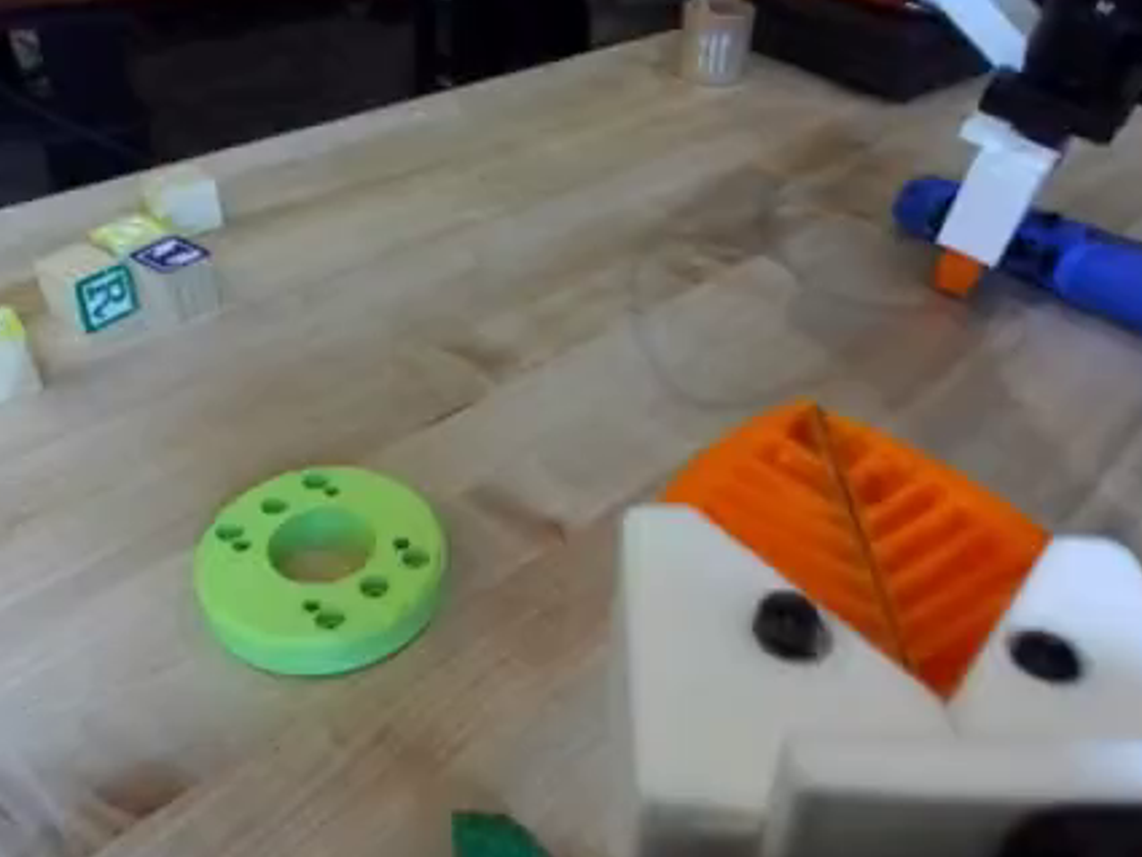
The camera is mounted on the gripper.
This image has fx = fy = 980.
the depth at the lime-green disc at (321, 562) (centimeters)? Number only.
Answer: 37.5
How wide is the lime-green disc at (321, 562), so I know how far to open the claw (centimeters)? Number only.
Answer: 8.9
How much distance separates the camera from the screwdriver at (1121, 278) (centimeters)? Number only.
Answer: 54.9
